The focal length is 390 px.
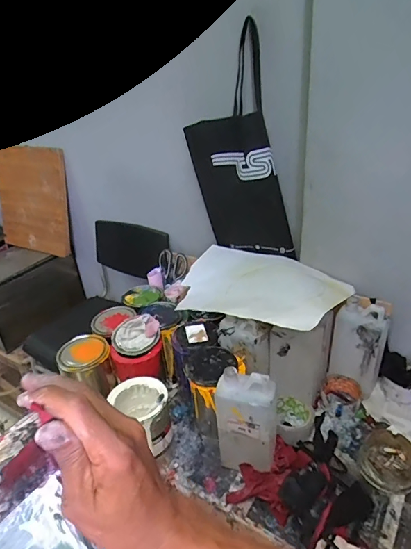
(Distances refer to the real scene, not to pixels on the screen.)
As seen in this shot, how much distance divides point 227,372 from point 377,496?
33.6cm

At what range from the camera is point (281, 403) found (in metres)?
0.816

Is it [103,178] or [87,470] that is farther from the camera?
[103,178]

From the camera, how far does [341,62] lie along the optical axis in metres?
0.878

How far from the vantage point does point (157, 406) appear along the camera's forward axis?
68.5cm

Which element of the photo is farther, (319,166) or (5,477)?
(319,166)

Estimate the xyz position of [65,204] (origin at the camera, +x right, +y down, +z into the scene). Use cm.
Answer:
(-49.4, -24.7, 137.9)

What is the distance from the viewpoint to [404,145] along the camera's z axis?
750 mm

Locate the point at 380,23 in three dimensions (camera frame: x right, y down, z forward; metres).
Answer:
(0.336, -0.480, 0.748)

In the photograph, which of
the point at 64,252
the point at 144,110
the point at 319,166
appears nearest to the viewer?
the point at 319,166

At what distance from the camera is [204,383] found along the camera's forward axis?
0.706 metres

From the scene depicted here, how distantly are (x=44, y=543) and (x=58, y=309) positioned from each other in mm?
1217

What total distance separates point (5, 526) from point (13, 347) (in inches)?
48.29

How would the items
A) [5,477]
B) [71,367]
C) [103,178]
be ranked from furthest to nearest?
[103,178] > [71,367] > [5,477]

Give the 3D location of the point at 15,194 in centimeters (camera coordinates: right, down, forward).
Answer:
(-69.2, -29.0, 142.2)

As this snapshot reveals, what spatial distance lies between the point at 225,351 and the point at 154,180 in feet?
2.001

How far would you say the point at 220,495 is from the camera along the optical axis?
0.688m

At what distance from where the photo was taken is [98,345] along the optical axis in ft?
2.718

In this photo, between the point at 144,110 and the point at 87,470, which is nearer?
the point at 87,470

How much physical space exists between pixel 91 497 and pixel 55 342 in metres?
1.285

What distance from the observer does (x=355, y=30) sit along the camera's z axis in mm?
813

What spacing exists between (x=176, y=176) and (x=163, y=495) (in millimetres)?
916

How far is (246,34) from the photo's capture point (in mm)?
801
